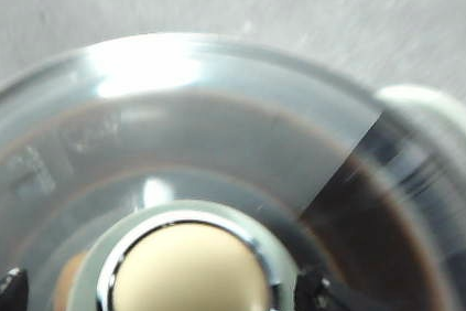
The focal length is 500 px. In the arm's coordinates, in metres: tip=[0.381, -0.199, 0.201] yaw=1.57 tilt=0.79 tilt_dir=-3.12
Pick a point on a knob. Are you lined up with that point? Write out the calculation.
Knob: at (191, 306)
Spot straight below the gripper: (164, 285)
Error right in the picture ≈ 0.006 m
Error up in the picture ≈ -0.006 m
Picture right, in the arm's axes = (cos(yaw), sin(yaw)) = (cos(1.57), sin(1.57)) = (0.001, 1.000)
Picture up, in the arm's axes = (-sin(yaw), cos(yaw)) = (-1.000, 0.001)
Move = error right × picture right + error up × picture up = 0.006 × (0.001, 1.000) + (-0.006) × (-1.000, 0.001) = (0.006, 0.006) m
Target = tip + move = (0.381, -0.199) + (0.006, 0.006) = (0.387, -0.193) m
Distance to move = √(0.006² + 0.006²) = 0.008 m
Lined up (within 0.02 m)? 0.008 < 0.02, so yes
